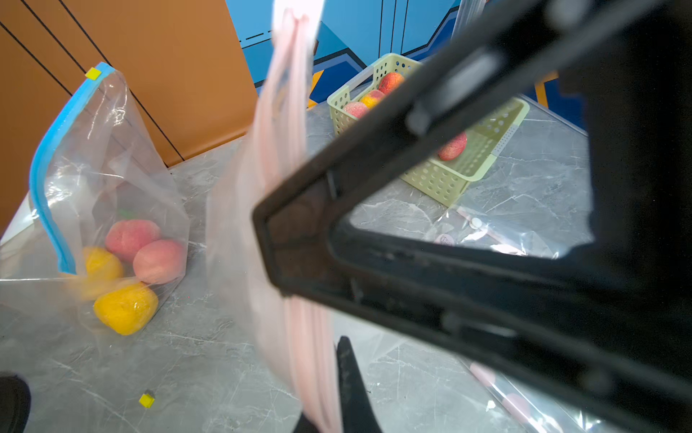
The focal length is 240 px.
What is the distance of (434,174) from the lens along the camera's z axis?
37.8 centimetres

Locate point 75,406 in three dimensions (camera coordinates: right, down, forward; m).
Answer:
(-0.330, 0.229, 0.304)

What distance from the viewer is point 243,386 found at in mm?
303

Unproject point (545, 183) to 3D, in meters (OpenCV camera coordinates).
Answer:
(0.367, -0.048, 0.429)

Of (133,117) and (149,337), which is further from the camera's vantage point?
(149,337)

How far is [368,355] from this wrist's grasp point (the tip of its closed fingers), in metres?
0.250

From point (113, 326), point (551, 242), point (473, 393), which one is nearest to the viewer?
point (473, 393)

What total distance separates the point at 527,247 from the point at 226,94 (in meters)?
0.601

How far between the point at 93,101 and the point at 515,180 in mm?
630

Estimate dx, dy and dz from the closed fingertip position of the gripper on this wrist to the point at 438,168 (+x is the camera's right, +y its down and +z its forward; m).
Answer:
(0.150, -0.112, 0.269)

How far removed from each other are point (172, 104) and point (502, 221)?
2.037 ft

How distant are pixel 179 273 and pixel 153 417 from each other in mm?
165

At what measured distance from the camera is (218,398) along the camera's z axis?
29.8cm

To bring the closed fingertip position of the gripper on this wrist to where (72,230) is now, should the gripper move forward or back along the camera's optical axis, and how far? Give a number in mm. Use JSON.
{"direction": "forward", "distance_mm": 131}

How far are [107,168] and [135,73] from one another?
0.205 meters

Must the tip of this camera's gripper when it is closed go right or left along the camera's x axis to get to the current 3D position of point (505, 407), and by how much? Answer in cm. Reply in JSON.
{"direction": "right", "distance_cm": 19.0}

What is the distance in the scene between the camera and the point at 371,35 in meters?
0.570

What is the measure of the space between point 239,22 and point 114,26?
180 millimetres

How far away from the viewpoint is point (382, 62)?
0.519 m

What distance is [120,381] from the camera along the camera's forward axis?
31.4 centimetres

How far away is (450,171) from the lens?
1.156 ft

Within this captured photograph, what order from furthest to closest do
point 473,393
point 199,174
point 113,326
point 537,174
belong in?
point 199,174
point 537,174
point 113,326
point 473,393

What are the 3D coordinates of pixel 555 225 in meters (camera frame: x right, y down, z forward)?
(0.346, 0.020, 0.386)

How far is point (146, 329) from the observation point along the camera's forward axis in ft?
1.131

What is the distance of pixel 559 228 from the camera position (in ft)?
1.256

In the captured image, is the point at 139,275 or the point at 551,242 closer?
the point at 139,275

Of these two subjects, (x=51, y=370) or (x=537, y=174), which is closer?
(x=51, y=370)
